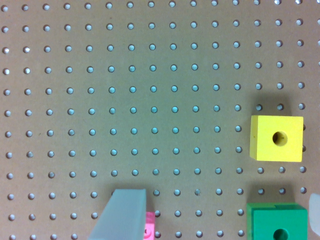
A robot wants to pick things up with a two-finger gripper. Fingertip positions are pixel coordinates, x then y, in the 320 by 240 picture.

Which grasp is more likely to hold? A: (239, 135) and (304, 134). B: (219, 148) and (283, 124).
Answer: A

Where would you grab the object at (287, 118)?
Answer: [[234, 138], [309, 134]]

